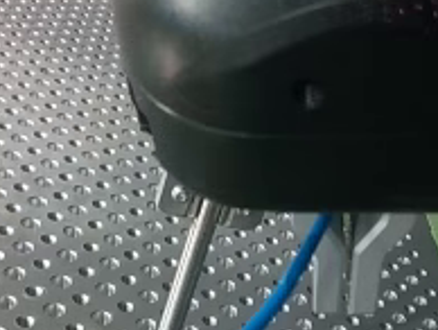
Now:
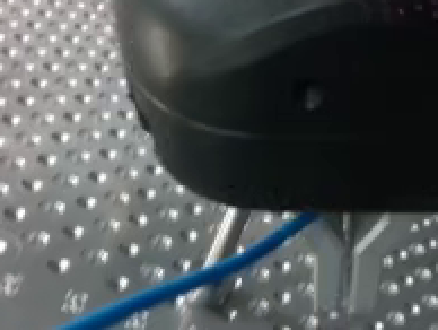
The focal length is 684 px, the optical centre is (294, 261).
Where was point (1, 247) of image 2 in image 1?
out of view
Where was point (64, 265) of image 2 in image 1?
out of view
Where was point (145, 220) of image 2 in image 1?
out of view
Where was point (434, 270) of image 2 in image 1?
out of view
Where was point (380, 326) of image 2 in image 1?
out of view
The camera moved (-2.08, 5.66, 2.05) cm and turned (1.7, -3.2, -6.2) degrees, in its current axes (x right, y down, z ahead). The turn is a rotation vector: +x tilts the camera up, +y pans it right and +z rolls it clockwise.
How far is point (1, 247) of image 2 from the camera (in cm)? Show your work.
In image 1: out of view, so can't triangulate
Estimated depth ≈ 22.4 cm
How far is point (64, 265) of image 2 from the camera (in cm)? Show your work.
In image 1: out of view, so can't triangulate
Estimated depth ≈ 22.9 cm
